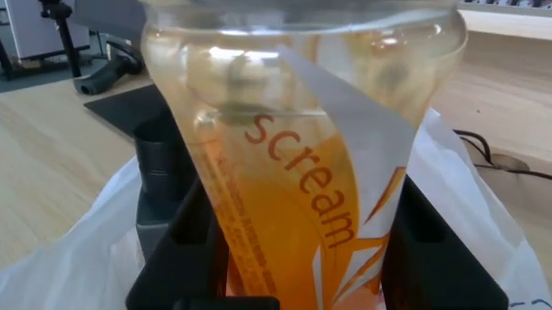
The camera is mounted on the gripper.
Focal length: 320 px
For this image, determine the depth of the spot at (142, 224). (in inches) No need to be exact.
6 in.
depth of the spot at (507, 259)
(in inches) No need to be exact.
Its depth is about 7 in.
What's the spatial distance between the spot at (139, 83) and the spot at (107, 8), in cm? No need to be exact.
Around 14 cm.
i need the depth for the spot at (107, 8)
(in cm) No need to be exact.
I'd estimate 49 cm.
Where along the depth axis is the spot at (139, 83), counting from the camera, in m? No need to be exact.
Roughly 0.60 m from the viewpoint.
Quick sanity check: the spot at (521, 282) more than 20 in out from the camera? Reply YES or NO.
NO
